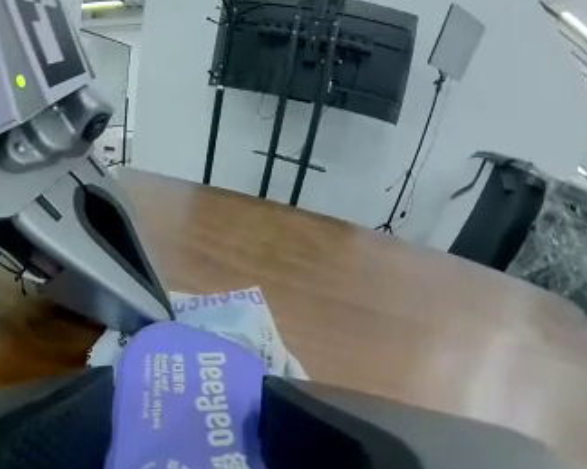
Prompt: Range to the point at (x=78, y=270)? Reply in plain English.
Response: From the lens, the point at (x=78, y=270) is about 0.3 feet away.

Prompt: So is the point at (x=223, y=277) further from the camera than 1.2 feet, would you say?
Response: No

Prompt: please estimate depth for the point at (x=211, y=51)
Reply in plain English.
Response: From the lens, the point at (x=211, y=51) is about 5.7 feet away.

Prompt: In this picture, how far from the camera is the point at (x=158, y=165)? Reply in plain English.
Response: The z-distance from the camera to the point at (x=158, y=165) is 6.9 feet.

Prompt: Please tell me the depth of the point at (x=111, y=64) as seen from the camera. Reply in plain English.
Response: The range from the camera to the point at (x=111, y=64) is 6.8 feet.

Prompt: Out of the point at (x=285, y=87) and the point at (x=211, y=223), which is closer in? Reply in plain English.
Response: When the point at (x=285, y=87) and the point at (x=211, y=223) are compared by distance to the camera, the closer is the point at (x=211, y=223).

